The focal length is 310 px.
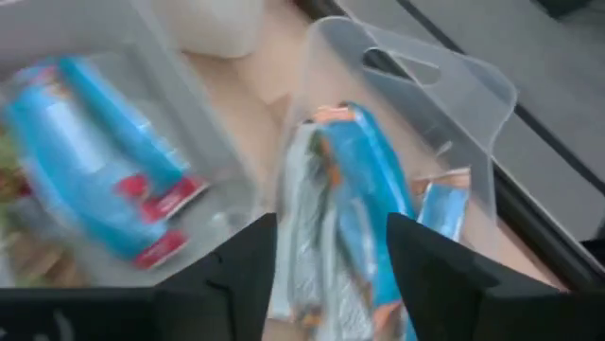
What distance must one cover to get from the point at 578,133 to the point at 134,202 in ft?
6.695

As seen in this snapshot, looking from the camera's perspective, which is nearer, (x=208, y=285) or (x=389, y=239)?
(x=208, y=285)

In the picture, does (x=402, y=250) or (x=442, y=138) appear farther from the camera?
(x=442, y=138)

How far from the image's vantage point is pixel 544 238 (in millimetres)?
234

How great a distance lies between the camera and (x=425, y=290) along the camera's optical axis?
79mm

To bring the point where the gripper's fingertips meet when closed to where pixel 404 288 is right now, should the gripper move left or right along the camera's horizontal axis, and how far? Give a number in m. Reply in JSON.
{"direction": "right", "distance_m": 0.019}

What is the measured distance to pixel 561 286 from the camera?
0.230 metres

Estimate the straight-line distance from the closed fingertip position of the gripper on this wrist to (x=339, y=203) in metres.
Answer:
0.077

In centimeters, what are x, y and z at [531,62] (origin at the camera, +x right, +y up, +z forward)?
(128.6, 61.9, 171.9)

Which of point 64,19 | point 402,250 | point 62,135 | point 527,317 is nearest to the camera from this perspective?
point 527,317

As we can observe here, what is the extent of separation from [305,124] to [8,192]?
0.570ft

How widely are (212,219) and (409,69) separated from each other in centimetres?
18.5

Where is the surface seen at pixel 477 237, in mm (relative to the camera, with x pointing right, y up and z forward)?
(134, -50, 236)

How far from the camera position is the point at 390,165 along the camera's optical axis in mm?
190

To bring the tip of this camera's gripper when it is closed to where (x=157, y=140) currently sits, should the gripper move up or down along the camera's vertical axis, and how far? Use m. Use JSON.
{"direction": "up", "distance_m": 0.037}

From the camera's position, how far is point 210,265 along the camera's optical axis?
0.067 m

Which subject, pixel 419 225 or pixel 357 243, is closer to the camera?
pixel 419 225

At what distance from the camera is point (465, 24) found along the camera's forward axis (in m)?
1.758

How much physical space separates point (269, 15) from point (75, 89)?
173 mm

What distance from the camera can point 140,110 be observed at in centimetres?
22.4

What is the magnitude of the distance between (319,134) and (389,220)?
0.362 feet

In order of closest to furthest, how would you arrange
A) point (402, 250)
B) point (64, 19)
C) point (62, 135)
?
point (402, 250), point (62, 135), point (64, 19)

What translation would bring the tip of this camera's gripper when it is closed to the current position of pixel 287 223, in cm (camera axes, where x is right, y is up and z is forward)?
(-2.0, -1.2, 7.7)

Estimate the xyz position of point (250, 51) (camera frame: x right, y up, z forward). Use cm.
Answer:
(-4.4, 10.0, 25.6)

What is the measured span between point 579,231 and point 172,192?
170.2 cm

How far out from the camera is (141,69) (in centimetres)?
22.9

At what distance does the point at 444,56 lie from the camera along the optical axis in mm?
201
